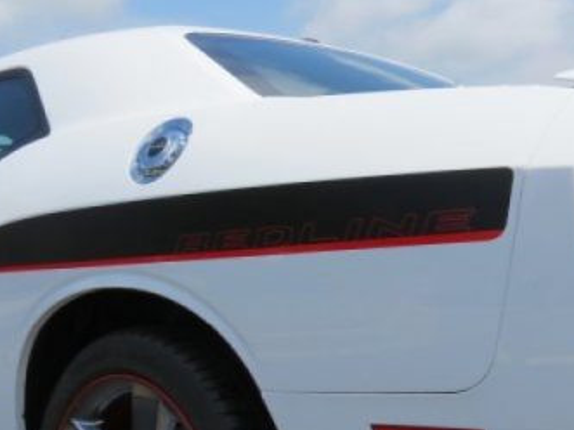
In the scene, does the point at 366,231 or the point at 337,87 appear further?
the point at 337,87

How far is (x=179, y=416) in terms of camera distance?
6.74ft

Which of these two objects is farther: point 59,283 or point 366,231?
point 59,283

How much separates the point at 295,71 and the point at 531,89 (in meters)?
0.90

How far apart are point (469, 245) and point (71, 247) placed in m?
1.02

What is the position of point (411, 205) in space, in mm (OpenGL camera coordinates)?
(213, 15, -1736)

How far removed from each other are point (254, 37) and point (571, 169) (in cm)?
142

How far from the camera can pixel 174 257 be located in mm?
2069

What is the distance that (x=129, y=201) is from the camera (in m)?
2.19

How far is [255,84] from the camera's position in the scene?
7.71ft

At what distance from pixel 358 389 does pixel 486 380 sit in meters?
0.25

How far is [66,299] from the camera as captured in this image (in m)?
2.31

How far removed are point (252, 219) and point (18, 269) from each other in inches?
30.6

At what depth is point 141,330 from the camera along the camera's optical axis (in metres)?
2.19

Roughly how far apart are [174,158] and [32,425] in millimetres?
855

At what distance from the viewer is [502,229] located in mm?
1629

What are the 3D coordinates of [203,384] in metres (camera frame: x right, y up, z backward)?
(-0.17, -0.34, -2.00)

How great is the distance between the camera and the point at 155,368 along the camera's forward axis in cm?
209

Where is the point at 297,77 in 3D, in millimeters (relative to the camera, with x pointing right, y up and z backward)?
(26, 333, -2529)

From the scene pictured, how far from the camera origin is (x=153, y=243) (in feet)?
6.95
